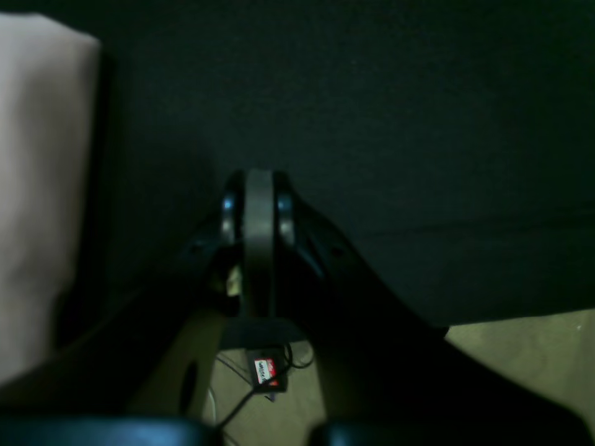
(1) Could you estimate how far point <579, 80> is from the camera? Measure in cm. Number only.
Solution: 18.3
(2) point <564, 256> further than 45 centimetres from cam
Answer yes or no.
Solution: no
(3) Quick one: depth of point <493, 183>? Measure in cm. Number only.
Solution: 19.0
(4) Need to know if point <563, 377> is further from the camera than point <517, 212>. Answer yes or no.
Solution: yes
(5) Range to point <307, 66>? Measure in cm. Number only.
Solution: 18.2
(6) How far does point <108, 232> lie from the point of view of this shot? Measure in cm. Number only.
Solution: 19.7
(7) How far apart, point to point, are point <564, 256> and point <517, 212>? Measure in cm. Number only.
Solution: 3.5
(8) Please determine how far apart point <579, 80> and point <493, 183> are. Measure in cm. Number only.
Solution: 6.4
